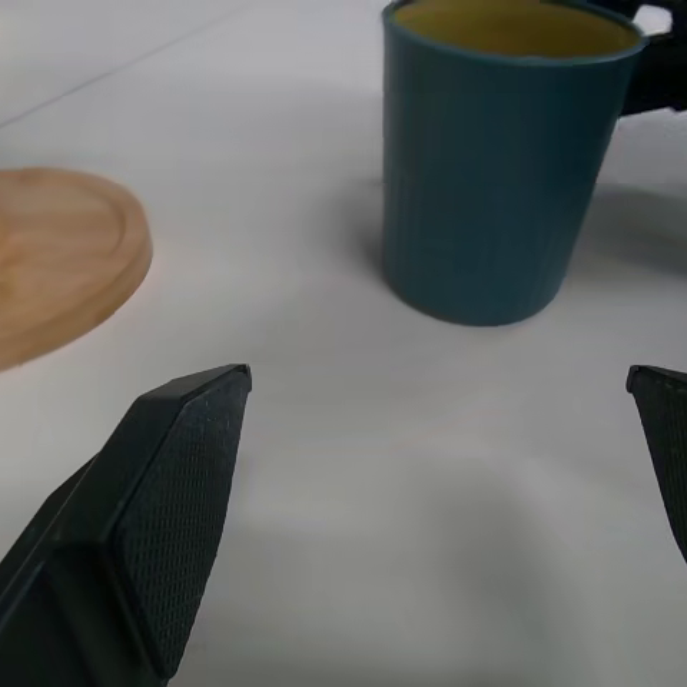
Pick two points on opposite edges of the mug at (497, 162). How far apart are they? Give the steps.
True size ≈ 6.9 cm
Endpoints: (384, 162), (600, 162)
Size in pixels = 600 − 384 = 216 px
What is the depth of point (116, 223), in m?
0.233
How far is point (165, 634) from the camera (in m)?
0.067
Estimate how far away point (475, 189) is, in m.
0.172
